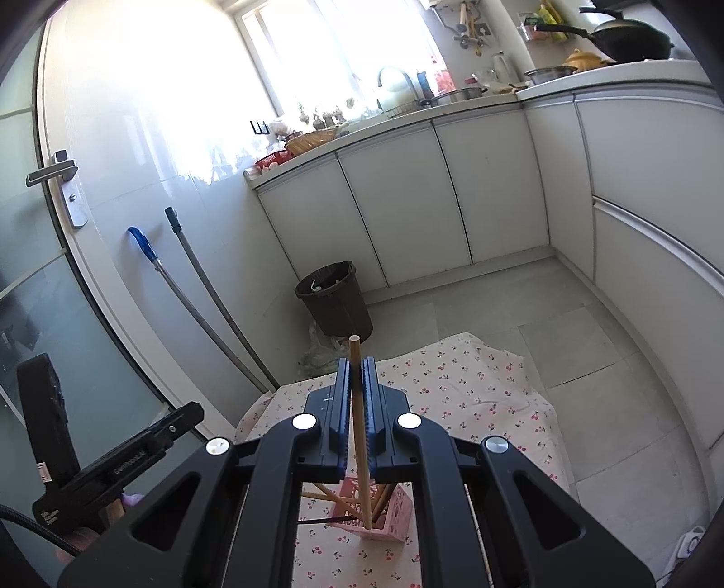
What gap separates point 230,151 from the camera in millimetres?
1013

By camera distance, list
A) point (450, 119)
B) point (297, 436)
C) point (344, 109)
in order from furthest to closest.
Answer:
point (344, 109), point (450, 119), point (297, 436)

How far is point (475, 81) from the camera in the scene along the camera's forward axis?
3.490ft

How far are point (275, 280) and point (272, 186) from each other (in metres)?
0.423

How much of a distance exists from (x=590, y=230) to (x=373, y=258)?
3.019 feet

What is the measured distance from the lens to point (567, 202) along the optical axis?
0.781m

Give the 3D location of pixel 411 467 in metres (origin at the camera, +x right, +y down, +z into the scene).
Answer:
(0.015, 0.045, 0.064)

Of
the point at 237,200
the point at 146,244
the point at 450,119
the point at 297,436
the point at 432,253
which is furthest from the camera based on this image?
the point at 432,253

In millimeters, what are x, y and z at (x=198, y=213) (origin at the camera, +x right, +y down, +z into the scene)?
(-535, -290, 803)

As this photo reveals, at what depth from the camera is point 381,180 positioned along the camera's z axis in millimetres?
1059

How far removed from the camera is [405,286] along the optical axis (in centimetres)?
131.1

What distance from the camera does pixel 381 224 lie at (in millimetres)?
1159

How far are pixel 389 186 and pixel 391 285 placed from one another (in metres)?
0.466

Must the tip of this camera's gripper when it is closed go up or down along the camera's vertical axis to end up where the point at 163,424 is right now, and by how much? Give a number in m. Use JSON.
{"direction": "down", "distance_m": 0.057}

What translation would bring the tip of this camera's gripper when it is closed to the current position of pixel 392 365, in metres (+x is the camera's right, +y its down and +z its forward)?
(0.075, 0.109, 0.466)

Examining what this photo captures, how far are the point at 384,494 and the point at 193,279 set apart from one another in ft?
2.509

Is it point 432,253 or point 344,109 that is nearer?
point 432,253

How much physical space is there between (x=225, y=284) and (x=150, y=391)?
0.507m

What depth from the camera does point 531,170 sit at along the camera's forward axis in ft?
2.998

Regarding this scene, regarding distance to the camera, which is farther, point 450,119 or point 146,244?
point 450,119

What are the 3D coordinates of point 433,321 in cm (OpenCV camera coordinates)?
(31.3, 9.4, 112.1)

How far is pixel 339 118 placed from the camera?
1452mm

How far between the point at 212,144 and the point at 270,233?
497mm

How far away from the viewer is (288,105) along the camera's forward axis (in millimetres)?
1480

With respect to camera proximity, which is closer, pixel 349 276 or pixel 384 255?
pixel 349 276

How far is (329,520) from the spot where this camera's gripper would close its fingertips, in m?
0.255

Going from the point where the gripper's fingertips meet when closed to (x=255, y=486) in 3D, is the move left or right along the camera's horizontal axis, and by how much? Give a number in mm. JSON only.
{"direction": "left", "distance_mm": 25}
